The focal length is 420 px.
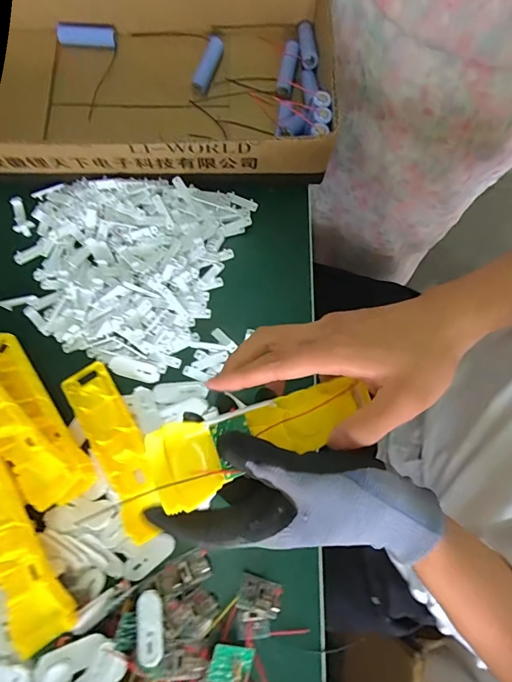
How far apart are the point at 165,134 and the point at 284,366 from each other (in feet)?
1.12

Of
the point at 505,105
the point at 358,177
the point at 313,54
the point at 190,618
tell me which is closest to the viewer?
the point at 190,618

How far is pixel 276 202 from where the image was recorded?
46.0 centimetres

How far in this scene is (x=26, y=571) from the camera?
13.02 inches

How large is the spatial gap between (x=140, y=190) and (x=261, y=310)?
174 millimetres

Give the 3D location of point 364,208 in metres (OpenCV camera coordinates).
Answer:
(0.157, -0.192, 0.606)

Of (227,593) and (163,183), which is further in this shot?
(163,183)

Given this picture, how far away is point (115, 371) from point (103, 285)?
0.09m

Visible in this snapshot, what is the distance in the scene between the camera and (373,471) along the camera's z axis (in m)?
0.25

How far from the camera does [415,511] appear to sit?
24.7 cm

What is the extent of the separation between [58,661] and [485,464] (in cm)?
36.3

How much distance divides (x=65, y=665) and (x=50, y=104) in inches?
21.08

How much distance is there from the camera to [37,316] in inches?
16.35

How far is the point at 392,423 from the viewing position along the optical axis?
0.25 metres

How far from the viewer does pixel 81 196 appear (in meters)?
0.43

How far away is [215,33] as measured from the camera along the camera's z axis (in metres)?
0.48

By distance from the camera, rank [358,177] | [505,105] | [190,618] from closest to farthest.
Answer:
1. [190,618]
2. [505,105]
3. [358,177]

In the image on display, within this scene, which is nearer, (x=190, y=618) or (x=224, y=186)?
(x=190, y=618)

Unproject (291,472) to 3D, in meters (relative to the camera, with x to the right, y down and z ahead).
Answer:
(0.020, 0.075, 0.239)

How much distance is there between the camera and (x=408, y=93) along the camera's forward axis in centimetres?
42.1

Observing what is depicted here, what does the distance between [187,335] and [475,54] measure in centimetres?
36.2

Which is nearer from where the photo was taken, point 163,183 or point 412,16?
point 412,16

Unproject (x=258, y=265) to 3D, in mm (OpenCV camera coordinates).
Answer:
(3, -81, 449)
